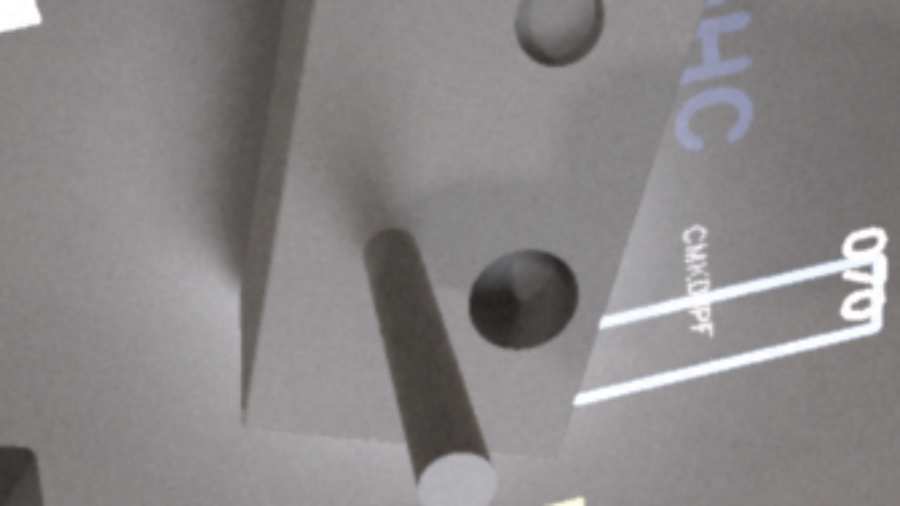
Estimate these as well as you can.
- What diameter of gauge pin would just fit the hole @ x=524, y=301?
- 21 mm
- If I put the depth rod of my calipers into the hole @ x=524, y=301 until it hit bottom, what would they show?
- 18 mm
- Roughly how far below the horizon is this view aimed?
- 63°
